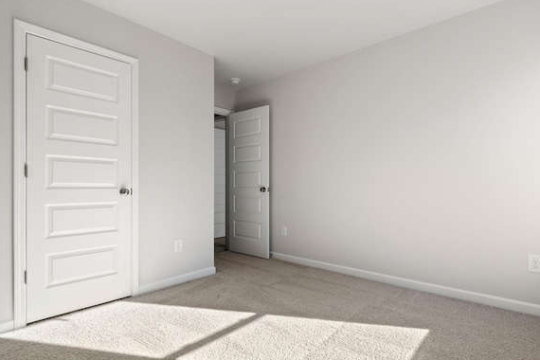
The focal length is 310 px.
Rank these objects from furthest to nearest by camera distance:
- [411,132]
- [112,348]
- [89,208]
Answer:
1. [411,132]
2. [89,208]
3. [112,348]

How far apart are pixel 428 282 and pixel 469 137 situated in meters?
1.41

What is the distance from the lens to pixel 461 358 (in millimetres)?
1817

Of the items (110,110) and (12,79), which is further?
(110,110)

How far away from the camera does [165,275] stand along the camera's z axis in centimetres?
312

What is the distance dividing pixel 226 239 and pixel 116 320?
265cm

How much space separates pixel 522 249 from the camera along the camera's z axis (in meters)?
2.50

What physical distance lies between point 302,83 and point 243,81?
3.07 feet

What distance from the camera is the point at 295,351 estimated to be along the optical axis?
6.18 feet

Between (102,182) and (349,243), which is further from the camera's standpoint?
(349,243)

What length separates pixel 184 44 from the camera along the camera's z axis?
3.32 m

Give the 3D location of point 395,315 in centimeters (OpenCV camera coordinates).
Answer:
(100, 108, 245)

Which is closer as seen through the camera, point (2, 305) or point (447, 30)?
point (2, 305)

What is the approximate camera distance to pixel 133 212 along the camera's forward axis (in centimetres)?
285

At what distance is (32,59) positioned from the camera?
2282mm

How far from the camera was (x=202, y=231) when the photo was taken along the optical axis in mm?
3496

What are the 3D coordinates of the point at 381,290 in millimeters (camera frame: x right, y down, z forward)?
(1096, 1089, 3026)

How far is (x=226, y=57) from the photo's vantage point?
3.68 metres

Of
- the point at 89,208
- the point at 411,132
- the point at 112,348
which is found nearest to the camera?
the point at 112,348

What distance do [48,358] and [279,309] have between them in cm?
157

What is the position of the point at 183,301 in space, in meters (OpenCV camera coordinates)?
(-0.77, 1.08, 2.71)

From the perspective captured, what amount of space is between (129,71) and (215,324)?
2.34 m

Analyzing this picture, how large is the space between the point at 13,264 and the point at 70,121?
1.13m
